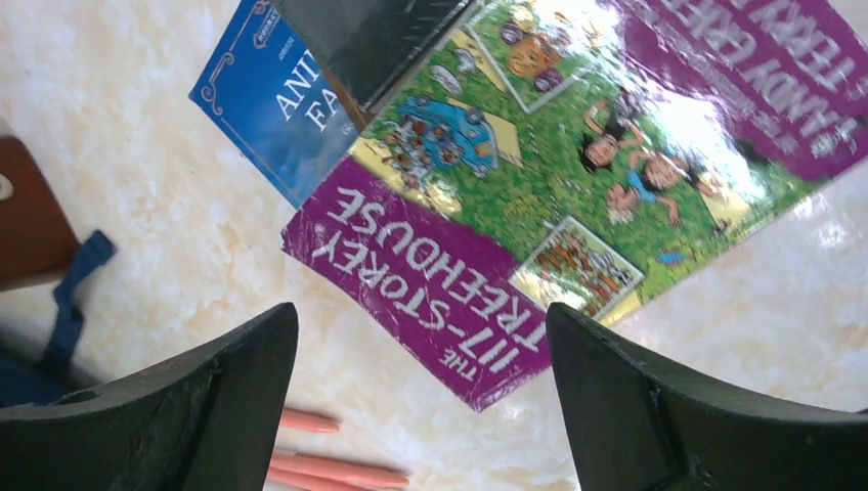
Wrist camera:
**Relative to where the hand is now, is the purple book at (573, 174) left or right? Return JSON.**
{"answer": "right"}

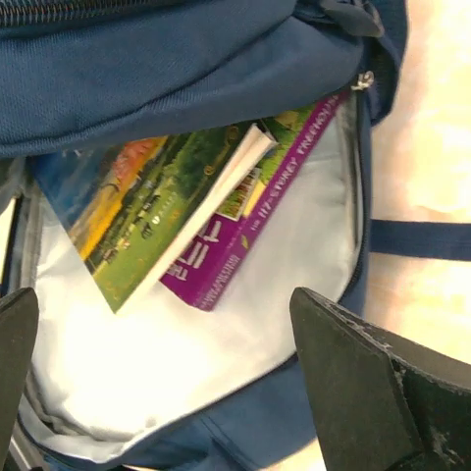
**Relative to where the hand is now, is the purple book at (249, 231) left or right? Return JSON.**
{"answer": "right"}

